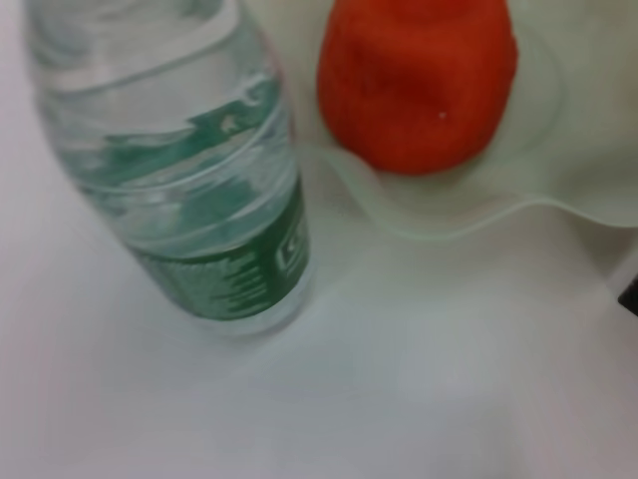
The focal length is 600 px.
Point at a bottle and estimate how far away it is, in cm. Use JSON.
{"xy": [164, 114], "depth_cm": 12.6}
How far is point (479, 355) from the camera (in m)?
0.230
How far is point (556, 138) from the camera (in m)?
0.269
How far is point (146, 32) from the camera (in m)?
0.118
